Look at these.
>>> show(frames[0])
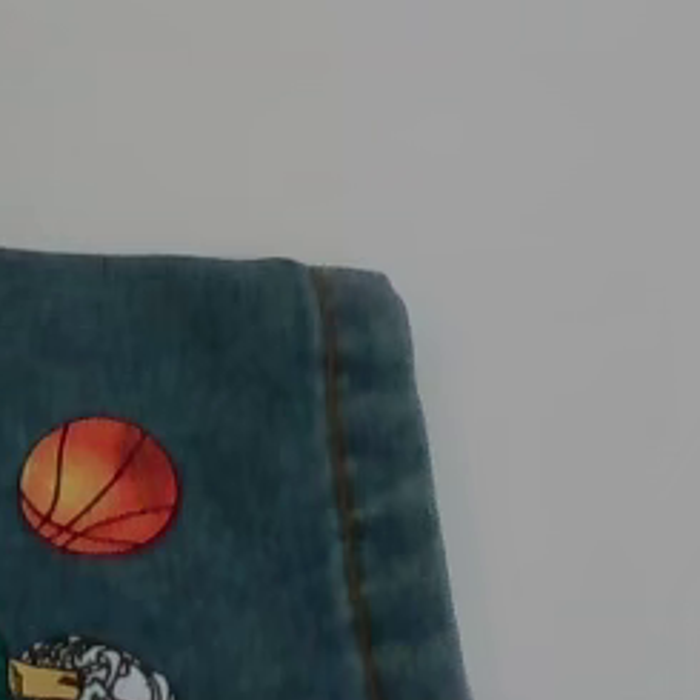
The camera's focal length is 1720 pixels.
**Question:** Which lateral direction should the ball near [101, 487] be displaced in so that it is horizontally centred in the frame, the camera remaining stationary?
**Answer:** Right.

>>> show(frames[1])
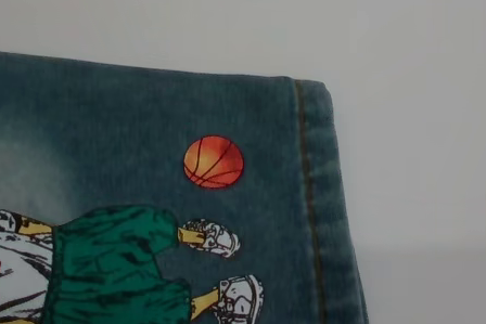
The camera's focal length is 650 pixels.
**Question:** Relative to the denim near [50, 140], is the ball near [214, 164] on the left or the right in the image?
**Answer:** Right.

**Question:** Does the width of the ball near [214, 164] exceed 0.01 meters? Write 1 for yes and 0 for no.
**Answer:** 1

